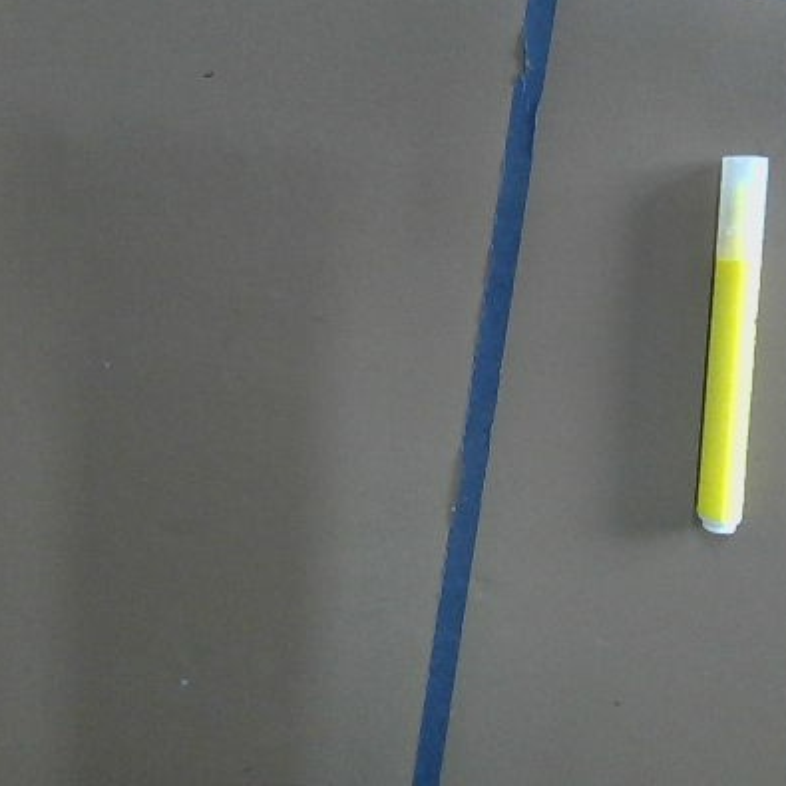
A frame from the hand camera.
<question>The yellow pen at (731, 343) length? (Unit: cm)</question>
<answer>It's 13.4 centimeters long.</answer>
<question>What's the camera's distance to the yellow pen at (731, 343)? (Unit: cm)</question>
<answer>The yellow pen at (731, 343) sits about 32.3 centimeters away.</answer>
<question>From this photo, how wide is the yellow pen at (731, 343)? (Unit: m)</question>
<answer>Something like 0.016 meters.</answer>
